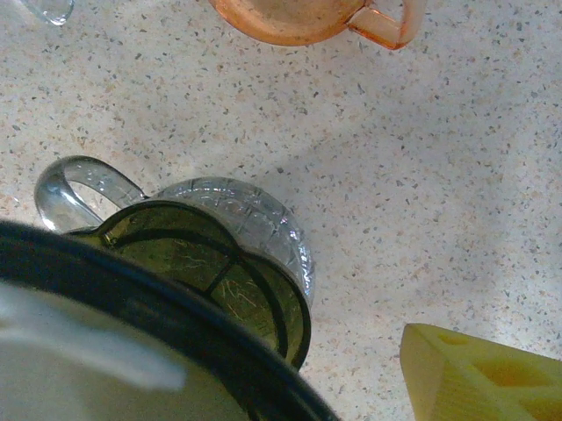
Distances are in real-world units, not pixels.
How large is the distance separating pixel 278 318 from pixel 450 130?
0.529 ft

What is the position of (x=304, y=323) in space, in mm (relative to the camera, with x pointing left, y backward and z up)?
(-7, -107, -34)

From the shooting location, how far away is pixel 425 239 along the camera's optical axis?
0.21 metres

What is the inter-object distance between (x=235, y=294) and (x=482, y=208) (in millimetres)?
171

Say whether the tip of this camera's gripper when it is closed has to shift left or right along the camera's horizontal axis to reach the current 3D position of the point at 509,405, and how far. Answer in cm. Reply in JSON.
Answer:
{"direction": "right", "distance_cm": 3.5}

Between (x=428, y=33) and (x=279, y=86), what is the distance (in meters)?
0.09

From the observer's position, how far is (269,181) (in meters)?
0.20

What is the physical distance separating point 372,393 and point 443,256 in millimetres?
97

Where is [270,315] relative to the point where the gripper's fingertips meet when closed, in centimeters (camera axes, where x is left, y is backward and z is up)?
(0.5, -1.4, 0.3)

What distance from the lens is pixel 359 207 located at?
8.07 inches

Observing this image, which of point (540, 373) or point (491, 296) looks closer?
point (540, 373)

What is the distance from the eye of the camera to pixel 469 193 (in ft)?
0.67

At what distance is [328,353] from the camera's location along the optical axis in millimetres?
212

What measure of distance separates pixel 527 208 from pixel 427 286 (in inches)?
3.03

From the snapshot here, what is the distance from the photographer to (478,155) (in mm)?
204

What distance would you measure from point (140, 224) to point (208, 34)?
0.14 metres

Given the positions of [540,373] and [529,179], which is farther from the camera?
[529,179]

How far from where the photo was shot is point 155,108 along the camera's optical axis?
0.649 ft

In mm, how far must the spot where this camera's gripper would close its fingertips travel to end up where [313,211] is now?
119

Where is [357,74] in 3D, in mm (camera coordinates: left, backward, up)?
(-44, -198, 81)

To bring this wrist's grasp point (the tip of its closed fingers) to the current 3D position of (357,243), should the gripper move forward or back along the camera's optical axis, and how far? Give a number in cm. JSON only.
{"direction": "forward", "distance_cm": 11.4}

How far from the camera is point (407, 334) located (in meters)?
0.09

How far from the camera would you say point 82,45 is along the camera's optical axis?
0.19m

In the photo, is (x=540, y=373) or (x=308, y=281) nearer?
(x=540, y=373)

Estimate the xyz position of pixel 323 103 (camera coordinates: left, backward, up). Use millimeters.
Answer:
(-24, -200, 64)
